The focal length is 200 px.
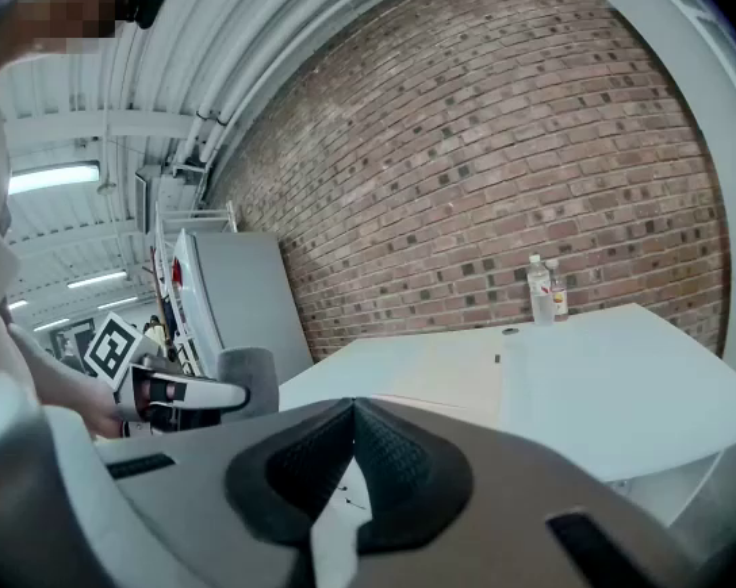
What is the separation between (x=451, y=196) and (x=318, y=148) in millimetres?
778

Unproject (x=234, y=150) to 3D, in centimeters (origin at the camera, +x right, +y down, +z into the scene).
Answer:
(-122.2, -135.5, 145.7)

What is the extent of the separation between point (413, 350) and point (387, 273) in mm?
367

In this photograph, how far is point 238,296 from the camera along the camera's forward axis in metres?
0.948

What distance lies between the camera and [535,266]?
55.4 cm

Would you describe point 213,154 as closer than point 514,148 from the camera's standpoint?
No

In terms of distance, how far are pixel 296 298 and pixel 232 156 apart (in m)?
1.580

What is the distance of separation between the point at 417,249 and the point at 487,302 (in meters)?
0.347

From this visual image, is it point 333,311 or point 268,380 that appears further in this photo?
point 333,311

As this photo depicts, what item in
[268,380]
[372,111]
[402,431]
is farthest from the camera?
[372,111]

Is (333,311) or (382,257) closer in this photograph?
(382,257)

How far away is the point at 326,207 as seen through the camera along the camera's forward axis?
103.7 centimetres

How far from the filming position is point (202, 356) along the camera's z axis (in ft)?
3.153

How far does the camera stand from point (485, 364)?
0.497 metres

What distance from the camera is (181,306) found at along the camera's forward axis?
40.11 inches

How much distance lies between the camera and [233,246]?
38.01 inches

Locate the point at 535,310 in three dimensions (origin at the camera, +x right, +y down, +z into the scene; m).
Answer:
(0.554, 0.051, 0.577)

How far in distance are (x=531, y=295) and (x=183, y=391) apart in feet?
2.779

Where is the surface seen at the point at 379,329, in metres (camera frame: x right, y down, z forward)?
(0.058, 0.177, 1.014)

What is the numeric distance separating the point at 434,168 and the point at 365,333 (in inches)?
32.73

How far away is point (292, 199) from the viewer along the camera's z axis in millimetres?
1160

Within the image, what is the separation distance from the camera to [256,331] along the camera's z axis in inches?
39.15

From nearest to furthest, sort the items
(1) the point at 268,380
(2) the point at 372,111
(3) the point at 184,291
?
(1) the point at 268,380, (2) the point at 372,111, (3) the point at 184,291
